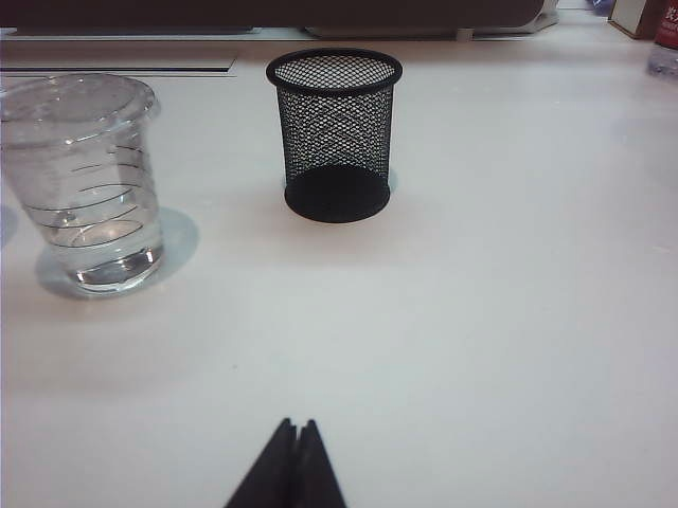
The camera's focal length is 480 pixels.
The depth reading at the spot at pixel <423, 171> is 409 millimetres.
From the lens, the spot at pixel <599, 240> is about 335 millimetres away.
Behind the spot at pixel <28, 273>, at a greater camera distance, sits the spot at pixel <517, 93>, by 240 millimetres.
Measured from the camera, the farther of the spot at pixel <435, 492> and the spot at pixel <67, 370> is the spot at pixel <67, 370>.
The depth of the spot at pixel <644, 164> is 420 millimetres.
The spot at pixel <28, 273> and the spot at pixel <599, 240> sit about 378 millimetres from each other.
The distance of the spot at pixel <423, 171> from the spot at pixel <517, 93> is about 219 millimetres.
